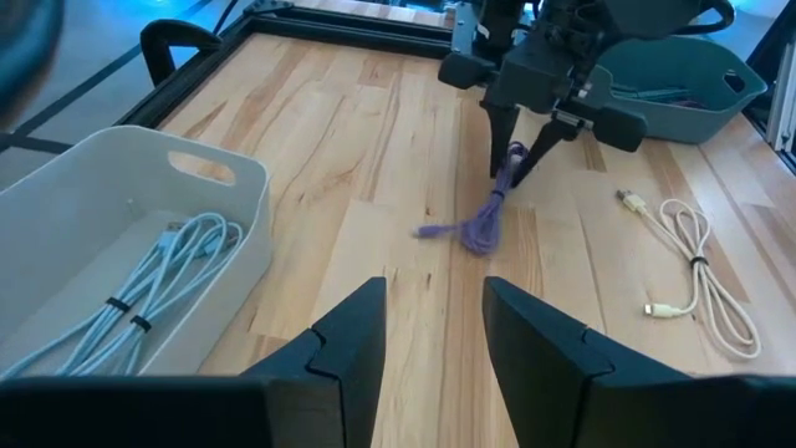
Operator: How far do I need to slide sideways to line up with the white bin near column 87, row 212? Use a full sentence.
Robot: Centering the tool tip on the white bin near column 87, row 212 calls for a sideways translation of 24.3 cm left.
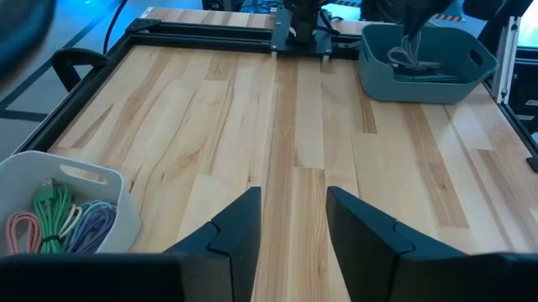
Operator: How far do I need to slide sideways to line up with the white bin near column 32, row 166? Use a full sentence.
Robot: Centering the tool tip on the white bin near column 32, row 166 calls for a sideways translation of 27.7 cm left.
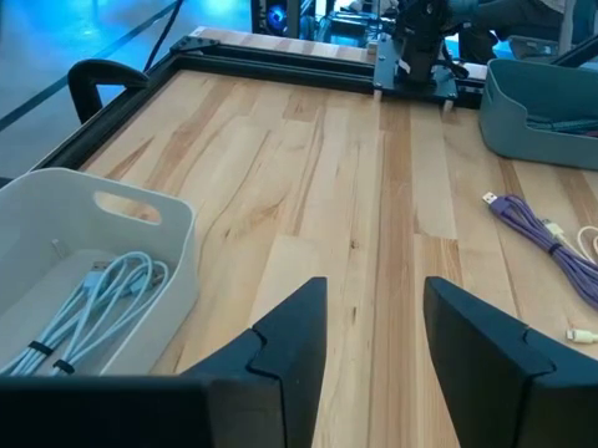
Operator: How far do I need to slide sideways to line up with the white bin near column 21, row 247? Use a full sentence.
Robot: Centering the tool tip on the white bin near column 21, row 247 calls for a sideways translation of 25.3 cm left.
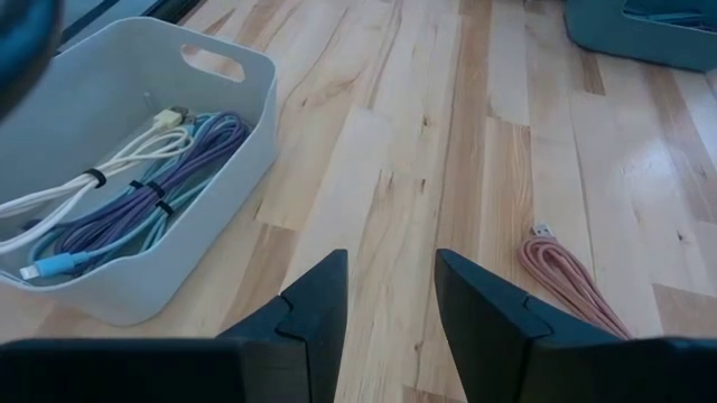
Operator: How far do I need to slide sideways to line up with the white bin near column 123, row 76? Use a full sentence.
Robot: Centering the tool tip on the white bin near column 123, row 76 calls for a sideways translation of 20.2 cm left.
